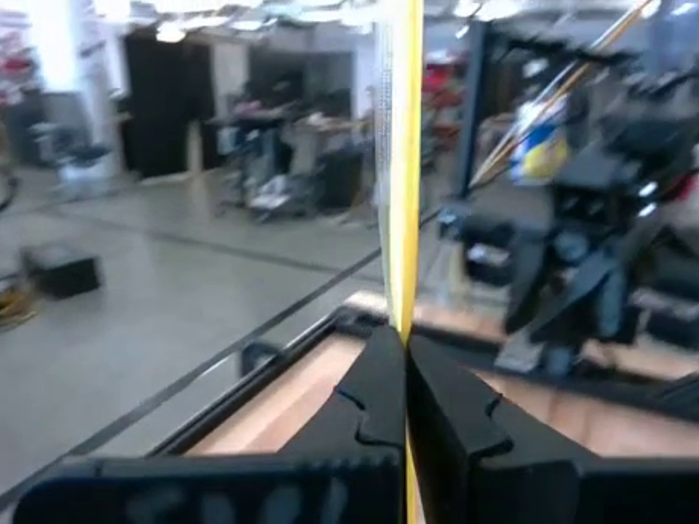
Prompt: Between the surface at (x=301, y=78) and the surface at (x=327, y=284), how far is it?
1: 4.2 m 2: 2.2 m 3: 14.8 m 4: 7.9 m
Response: 2

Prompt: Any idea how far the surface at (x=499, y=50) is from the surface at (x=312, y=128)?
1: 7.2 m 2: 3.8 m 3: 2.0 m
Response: 2

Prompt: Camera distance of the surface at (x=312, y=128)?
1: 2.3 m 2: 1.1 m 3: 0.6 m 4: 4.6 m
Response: 4

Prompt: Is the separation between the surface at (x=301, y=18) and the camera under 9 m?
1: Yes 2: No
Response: 1

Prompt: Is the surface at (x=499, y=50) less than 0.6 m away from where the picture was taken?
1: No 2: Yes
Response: 1

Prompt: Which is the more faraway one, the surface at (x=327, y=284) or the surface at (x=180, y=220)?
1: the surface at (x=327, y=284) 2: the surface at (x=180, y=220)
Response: 2

